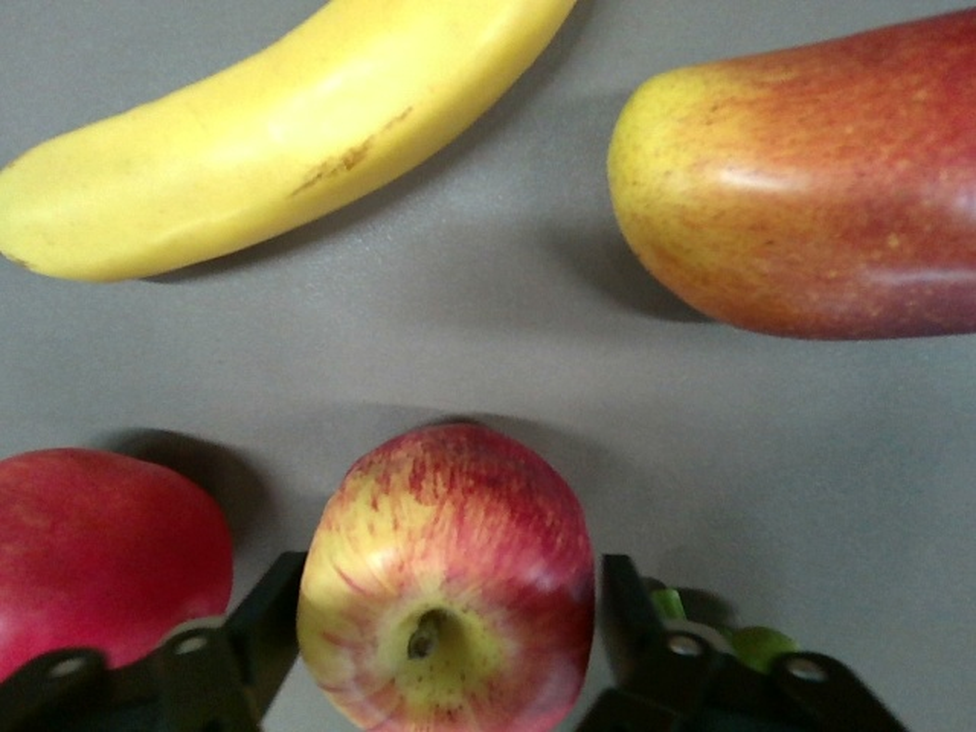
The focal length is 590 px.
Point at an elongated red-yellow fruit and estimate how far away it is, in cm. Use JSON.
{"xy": [810, 185], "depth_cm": 10.7}
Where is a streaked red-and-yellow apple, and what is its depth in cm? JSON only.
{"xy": [447, 578], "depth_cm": 11.8}
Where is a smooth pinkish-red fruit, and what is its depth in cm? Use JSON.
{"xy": [93, 557], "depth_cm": 13.2}
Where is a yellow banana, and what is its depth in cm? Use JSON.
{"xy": [288, 130], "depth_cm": 12.7}
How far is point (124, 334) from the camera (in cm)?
17.8
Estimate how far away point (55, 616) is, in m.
0.126
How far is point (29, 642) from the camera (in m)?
0.124
